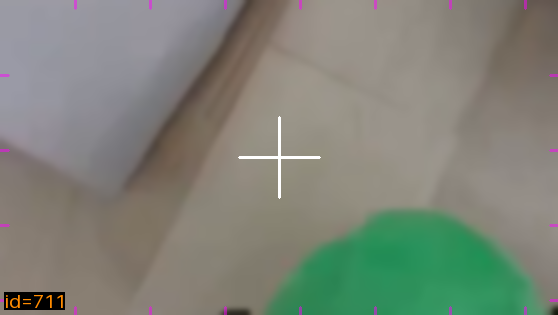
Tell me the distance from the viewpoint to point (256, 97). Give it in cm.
Somewhere near 14.1 centimeters.
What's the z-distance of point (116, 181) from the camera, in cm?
Roughly 13.8 centimeters from the viewpoint.
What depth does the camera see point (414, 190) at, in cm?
Its depth is about 13.7 centimeters.
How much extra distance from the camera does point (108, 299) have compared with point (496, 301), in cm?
5.8 centimeters more distance.
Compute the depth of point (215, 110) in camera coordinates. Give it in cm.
14.1 centimeters or so.
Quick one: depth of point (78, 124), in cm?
That's 12.7 centimeters.
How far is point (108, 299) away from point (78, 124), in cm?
The distance is about 3.7 centimeters.
